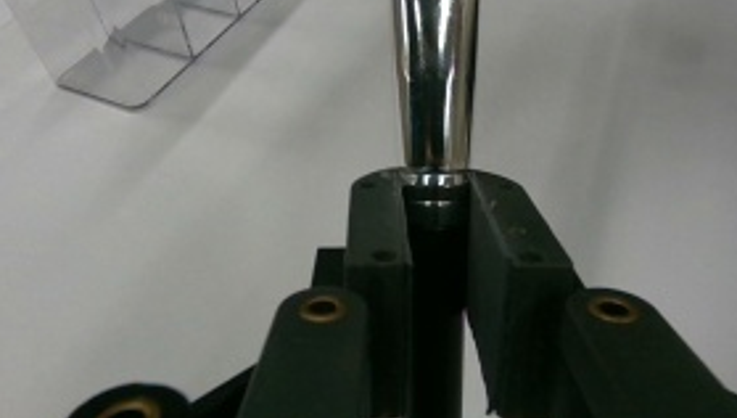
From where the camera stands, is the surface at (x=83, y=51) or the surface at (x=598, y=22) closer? the surface at (x=83, y=51)
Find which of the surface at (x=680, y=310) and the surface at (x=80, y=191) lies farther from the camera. the surface at (x=80, y=191)
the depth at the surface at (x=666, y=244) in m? 0.211 m
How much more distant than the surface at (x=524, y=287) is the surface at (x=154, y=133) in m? 0.192 m
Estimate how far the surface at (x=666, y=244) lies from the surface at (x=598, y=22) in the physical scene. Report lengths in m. 0.146 m
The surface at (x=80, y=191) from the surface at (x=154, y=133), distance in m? 0.041 m
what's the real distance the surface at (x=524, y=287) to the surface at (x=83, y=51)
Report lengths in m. 0.249 m
